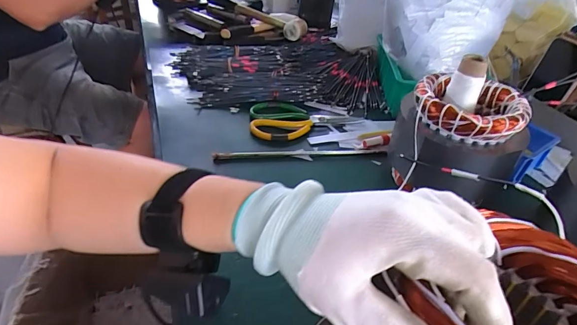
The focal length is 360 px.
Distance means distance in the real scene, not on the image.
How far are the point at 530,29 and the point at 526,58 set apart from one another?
56 mm

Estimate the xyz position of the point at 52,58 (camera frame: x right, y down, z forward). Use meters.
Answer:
(-0.635, -0.280, 0.993)

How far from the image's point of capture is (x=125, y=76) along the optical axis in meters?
1.419

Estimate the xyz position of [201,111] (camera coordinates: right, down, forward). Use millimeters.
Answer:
(-148, -87, 627)

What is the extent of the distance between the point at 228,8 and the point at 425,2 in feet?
1.657

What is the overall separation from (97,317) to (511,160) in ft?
3.417

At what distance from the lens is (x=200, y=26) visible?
84.0 centimetres

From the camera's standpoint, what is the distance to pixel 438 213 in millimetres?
211

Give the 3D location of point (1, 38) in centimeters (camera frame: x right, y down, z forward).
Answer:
(-70.8, -30.6, 91.3)

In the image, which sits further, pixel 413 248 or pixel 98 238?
pixel 98 238

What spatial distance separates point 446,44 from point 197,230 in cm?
54.6

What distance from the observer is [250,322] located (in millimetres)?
332

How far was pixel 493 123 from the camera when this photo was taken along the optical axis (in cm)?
38.4

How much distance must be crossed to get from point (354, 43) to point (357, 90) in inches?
7.86

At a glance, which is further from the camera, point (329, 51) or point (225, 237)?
point (329, 51)

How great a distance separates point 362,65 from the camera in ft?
2.516

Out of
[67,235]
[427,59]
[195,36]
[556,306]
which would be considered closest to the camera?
[556,306]

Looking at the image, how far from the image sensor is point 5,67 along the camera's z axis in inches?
36.56

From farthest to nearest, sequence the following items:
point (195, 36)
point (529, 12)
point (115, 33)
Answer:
point (115, 33) → point (195, 36) → point (529, 12)

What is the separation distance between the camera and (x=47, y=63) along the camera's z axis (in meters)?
0.981

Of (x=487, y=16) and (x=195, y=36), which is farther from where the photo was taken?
(x=195, y=36)

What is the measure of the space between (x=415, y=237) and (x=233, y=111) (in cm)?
48.8

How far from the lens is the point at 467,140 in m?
0.411
